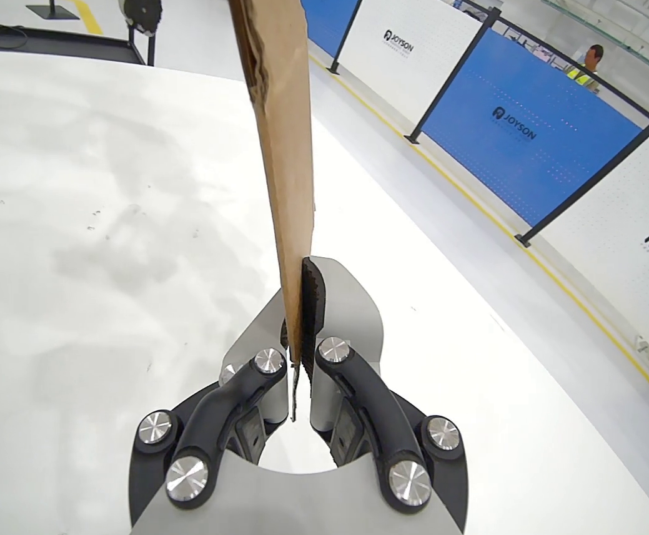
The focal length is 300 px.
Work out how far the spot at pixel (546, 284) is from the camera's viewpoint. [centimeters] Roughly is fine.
208 centimeters
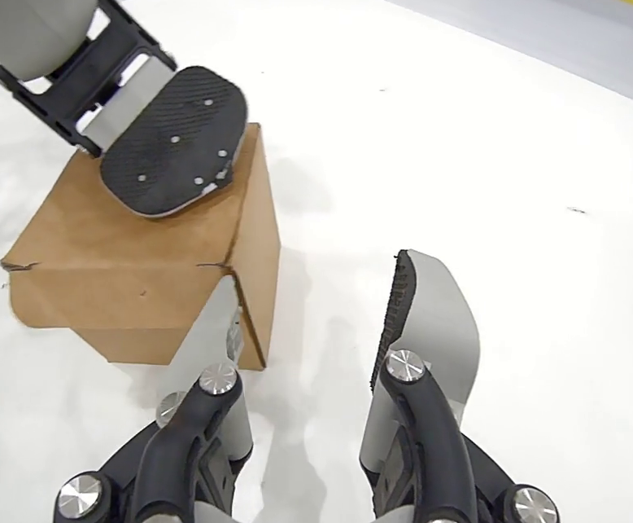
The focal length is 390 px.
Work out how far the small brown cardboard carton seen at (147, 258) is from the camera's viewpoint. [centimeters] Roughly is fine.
13 centimeters
